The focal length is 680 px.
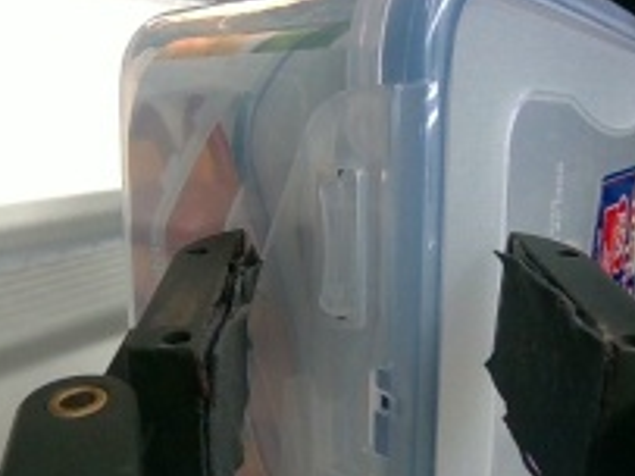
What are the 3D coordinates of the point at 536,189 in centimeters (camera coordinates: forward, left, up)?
(15.6, -5.0, 1.1)

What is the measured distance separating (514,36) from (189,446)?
9.0 centimetres

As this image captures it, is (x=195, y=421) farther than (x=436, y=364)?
No

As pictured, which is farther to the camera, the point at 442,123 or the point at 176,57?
the point at 176,57

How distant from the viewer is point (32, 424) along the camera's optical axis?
6.6 centimetres

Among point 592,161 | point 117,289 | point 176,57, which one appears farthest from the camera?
point 117,289

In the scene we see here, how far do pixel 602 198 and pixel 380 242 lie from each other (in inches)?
4.93

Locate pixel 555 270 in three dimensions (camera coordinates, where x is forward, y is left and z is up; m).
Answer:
(0.094, -0.033, -0.005)

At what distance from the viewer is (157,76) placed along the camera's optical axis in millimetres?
157

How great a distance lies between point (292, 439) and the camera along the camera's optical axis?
4.76 inches

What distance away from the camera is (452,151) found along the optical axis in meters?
0.100

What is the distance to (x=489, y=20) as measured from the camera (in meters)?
0.109

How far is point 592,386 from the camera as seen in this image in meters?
0.077

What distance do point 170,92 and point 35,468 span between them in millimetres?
107

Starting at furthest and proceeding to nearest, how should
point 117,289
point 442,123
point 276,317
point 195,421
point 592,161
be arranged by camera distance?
point 117,289, point 592,161, point 276,317, point 442,123, point 195,421

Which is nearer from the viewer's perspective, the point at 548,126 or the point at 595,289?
the point at 595,289

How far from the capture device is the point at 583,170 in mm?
184

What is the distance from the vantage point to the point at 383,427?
0.101 m

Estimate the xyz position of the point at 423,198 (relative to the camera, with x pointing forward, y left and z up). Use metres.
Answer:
(0.096, -0.015, 0.005)

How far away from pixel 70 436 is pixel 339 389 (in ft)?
0.170

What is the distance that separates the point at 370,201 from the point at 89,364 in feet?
1.064

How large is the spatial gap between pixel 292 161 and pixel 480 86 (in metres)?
0.032

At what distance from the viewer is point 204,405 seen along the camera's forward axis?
76 millimetres
